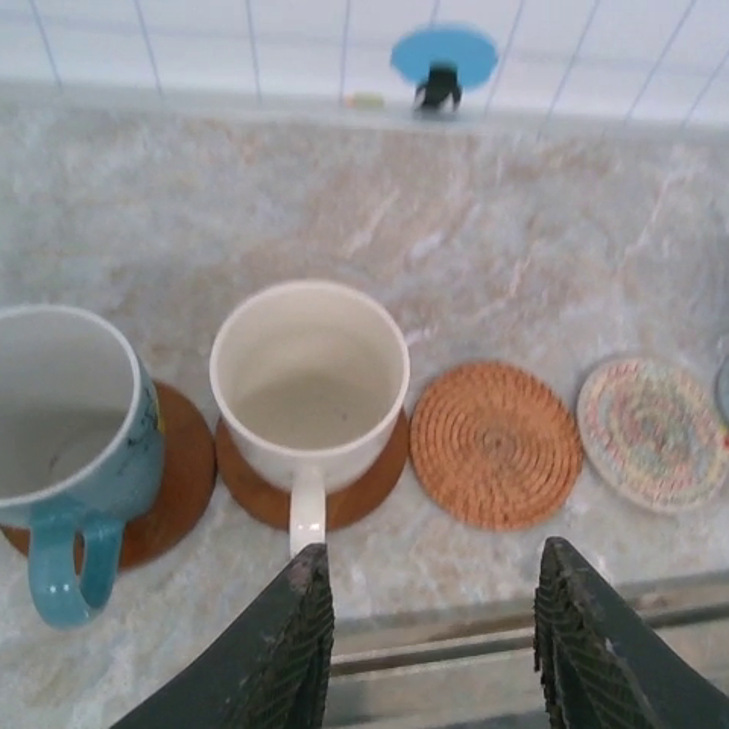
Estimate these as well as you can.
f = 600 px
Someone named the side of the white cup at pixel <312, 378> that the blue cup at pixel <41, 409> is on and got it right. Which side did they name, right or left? Left.
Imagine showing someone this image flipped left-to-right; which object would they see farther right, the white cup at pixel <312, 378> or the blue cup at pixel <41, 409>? The blue cup.
